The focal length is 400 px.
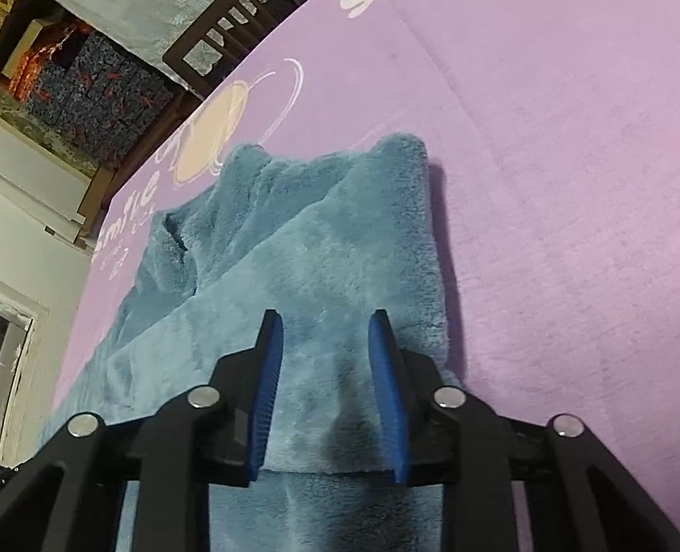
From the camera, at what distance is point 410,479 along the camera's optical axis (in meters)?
0.070

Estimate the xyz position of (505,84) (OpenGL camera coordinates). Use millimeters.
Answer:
(97, 107, -196)

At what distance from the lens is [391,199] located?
0.561 ft

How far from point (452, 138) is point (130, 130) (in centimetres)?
146.7

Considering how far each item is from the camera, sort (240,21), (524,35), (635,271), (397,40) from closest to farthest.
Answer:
1. (635,271)
2. (524,35)
3. (397,40)
4. (240,21)

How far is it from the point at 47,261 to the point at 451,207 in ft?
4.908

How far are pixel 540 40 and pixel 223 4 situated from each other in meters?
0.771

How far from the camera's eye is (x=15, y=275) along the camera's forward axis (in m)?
1.055

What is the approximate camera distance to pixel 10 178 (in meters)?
1.058

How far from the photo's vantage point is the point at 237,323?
224 mm

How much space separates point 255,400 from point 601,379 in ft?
0.372

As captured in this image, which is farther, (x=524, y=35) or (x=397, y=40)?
(x=397, y=40)

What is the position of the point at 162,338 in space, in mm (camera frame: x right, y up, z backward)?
(-133, -51, -280)

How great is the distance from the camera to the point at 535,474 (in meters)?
0.068

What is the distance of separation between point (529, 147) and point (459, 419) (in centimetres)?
14.9

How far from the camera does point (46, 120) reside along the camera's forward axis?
1212 millimetres

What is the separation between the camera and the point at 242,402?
0.270ft

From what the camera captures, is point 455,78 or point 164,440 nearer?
point 164,440

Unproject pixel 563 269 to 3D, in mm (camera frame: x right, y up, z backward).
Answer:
(88, 0, -140)

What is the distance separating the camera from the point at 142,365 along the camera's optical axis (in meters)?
0.290

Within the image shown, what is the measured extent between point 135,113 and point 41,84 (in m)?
0.445

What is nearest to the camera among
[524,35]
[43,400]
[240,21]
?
[524,35]

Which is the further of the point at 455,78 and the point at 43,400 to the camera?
the point at 43,400
